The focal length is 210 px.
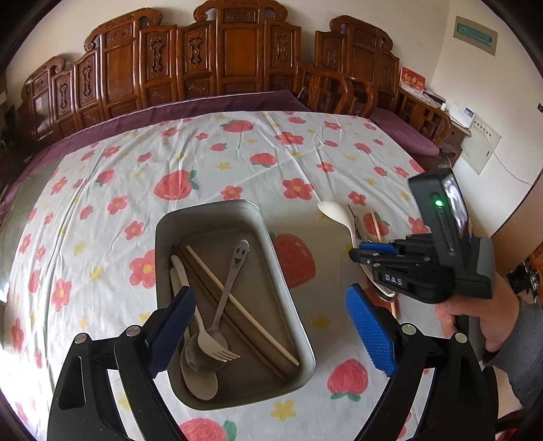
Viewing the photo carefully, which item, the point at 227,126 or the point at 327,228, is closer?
the point at 327,228

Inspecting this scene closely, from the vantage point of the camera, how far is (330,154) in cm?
42.6

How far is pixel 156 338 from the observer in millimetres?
69

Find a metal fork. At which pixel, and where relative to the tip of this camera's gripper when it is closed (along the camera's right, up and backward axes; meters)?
(211, 343), offset (-0.059, -0.077, -0.049)

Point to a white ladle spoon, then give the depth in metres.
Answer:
(334, 211), 0.275 metres

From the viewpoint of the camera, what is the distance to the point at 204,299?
21.9 centimetres

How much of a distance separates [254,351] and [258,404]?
60 mm

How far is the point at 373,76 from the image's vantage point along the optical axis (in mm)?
1019

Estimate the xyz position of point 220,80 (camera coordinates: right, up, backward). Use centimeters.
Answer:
(-28.2, 83.0, -90.7)

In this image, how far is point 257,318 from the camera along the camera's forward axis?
8.41 inches

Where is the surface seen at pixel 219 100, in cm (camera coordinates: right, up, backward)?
(-25.7, 65.0, -87.4)

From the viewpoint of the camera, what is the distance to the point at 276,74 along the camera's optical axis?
952mm

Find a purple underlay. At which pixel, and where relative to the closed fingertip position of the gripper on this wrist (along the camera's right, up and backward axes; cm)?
[203, 105], offset (-32.6, 64.1, -70.7)

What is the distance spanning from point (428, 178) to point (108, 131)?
3.809 feet

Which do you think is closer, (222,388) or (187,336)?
(222,388)

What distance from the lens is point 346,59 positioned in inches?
36.76

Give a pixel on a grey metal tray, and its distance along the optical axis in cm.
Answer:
(217, 210), 24.4 cm

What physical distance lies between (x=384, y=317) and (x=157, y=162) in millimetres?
441

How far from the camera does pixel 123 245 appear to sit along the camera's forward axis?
24.7 centimetres

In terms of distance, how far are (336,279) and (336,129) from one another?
0.46 meters

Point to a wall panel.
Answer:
(480, 149)

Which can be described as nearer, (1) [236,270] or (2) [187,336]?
(2) [187,336]
